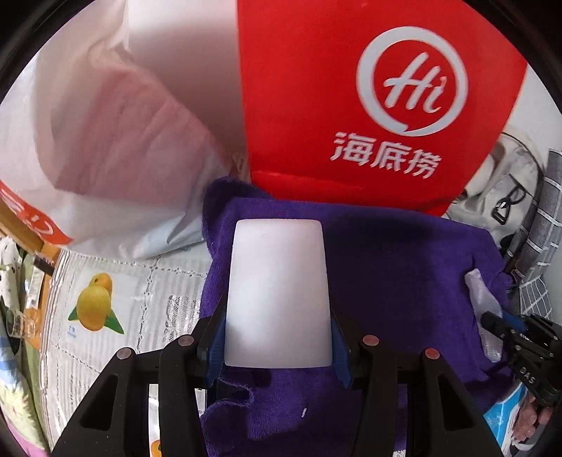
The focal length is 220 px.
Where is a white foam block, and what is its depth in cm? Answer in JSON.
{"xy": [277, 295], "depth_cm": 9.7}
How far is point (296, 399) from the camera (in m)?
0.13
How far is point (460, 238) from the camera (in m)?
0.19
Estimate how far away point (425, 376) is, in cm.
5.0
